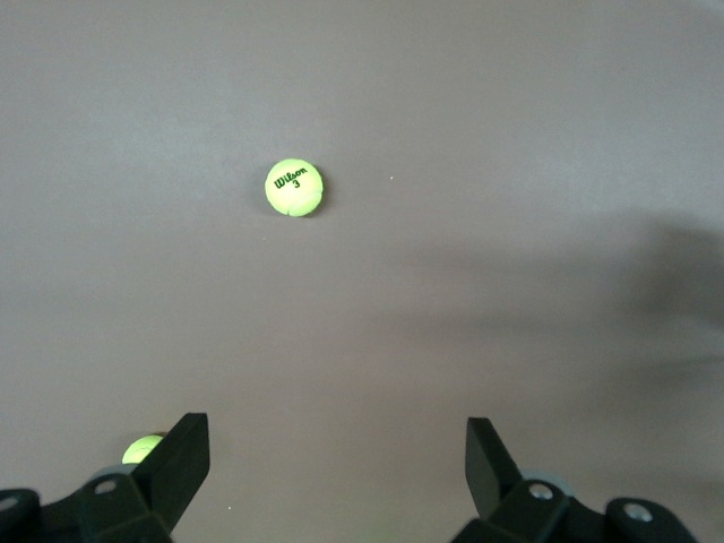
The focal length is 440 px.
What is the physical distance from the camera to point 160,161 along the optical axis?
557 millimetres

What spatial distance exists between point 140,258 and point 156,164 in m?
0.125

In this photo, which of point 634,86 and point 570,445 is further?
point 570,445

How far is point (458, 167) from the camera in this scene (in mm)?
568

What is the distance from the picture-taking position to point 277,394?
616mm

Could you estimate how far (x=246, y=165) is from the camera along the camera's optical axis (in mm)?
561

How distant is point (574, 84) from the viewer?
1.817 ft

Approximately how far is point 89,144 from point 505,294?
22.67 inches

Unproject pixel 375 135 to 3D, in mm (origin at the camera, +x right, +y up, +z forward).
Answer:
(12, 180, 559)

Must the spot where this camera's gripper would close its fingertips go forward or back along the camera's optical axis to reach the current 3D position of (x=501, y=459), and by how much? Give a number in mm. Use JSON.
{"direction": "back", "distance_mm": 43}

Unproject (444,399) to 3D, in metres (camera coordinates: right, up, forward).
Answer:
(0.112, -0.176, 0.624)

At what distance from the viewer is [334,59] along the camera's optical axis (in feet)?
1.777

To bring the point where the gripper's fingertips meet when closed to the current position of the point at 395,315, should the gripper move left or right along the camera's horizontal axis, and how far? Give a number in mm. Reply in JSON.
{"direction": "right", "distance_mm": 51}

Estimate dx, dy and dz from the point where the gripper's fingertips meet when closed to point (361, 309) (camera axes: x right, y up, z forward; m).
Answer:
(0.005, 0.017, 0.433)

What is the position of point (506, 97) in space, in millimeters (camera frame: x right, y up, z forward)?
(179, 227, 555)

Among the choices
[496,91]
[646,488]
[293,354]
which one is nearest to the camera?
[496,91]

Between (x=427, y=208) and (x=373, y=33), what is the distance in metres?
0.226

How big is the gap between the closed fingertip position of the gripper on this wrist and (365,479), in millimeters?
533

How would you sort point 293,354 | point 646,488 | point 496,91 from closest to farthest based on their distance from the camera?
point 496,91, point 293,354, point 646,488

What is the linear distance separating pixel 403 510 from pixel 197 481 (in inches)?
23.45

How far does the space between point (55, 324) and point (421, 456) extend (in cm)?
54.2

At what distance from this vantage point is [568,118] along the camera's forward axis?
0.561m

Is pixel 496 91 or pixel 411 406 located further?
pixel 411 406

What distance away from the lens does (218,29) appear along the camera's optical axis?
1.746 feet

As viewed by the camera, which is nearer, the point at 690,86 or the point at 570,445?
the point at 690,86

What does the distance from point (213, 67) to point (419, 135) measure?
0.885ft

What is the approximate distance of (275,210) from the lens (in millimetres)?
572
